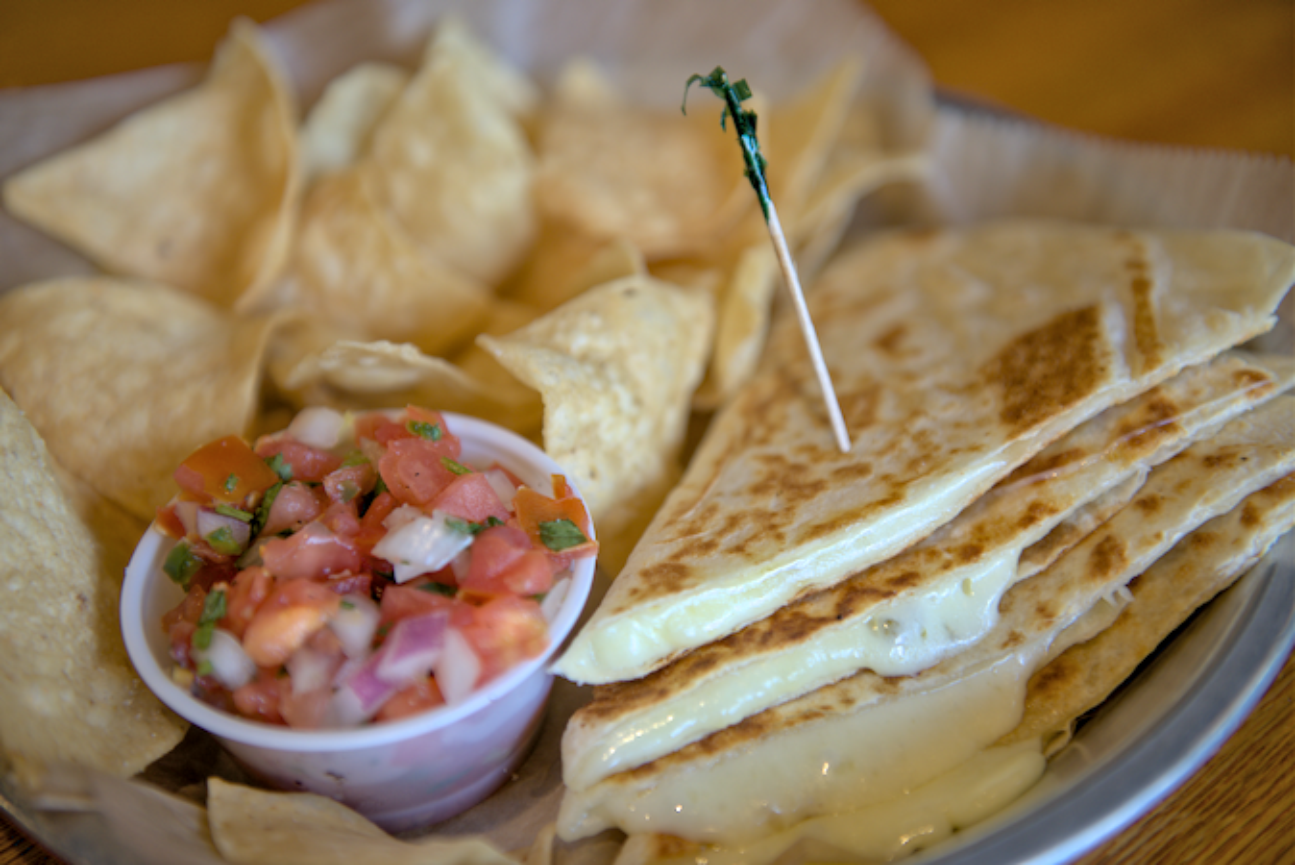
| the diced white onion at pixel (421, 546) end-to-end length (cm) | 1.4 |
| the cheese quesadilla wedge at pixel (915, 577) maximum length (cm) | 12.8 |
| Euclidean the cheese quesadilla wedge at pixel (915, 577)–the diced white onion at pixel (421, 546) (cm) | 7.4 |
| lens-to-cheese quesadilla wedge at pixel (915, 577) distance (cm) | 16.4 |
